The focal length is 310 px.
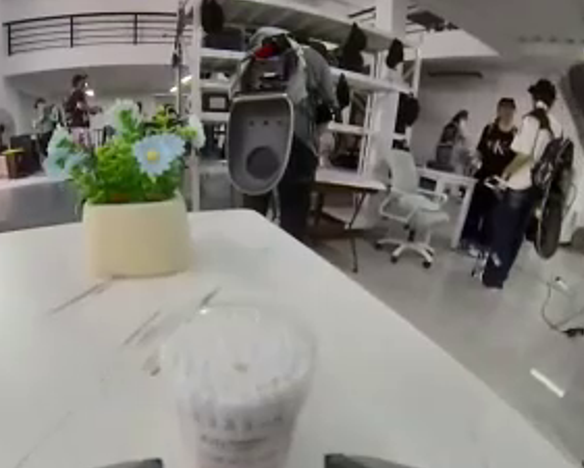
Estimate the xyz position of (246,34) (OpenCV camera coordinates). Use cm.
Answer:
(-30.7, -161.0, 239.1)

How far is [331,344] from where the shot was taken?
23.0 centimetres

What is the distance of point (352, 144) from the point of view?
418.1cm

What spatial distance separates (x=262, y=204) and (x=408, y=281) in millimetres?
1253

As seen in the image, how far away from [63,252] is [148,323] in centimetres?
22.9

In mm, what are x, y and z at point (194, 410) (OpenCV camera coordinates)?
(-28, 52, 79)

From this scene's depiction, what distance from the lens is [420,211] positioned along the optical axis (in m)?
2.569

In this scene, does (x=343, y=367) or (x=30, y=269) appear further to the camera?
(x=30, y=269)

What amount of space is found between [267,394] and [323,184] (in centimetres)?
184.7

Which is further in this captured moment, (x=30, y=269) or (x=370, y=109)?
(x=370, y=109)

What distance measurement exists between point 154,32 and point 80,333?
797.9cm

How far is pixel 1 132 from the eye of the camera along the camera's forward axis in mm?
4734

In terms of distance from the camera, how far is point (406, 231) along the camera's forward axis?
9.284 ft

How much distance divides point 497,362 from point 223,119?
2.294 meters

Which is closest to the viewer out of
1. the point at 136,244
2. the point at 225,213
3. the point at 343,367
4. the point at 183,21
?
the point at 343,367

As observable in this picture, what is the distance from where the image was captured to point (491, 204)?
2.757 m

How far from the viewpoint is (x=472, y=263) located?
9.938 feet

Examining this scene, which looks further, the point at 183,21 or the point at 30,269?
the point at 183,21

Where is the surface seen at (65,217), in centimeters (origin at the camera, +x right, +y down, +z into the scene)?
(-195.4, -23.6, 234.2)

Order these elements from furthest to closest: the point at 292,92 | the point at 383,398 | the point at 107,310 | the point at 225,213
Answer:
the point at 292,92 → the point at 225,213 → the point at 107,310 → the point at 383,398

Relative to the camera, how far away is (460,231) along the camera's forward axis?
3260mm

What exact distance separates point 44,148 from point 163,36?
3534 millimetres

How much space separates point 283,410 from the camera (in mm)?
88
